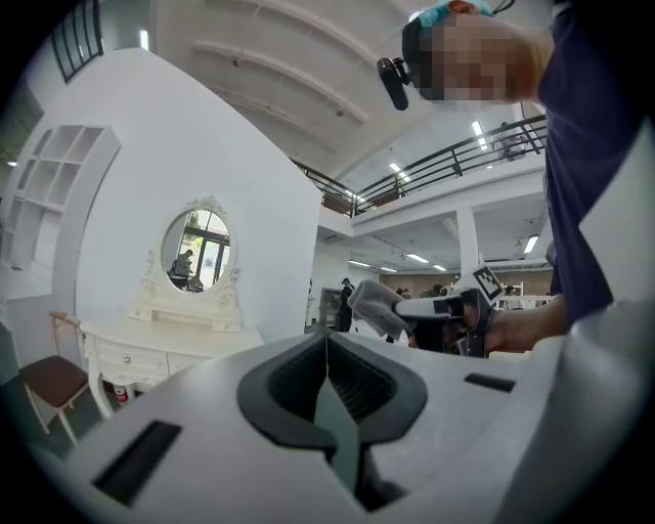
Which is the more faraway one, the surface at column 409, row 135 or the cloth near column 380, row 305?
the surface at column 409, row 135
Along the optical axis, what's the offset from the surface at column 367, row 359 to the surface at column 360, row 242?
~4.49 m
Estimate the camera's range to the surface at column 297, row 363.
~0.08 m
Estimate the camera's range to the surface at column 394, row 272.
~5.77 m
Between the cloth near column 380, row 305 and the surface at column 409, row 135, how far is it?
~4.95 m
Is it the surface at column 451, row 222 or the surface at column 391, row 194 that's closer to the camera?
the surface at column 451, row 222
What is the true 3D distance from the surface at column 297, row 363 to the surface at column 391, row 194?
~3.72 m
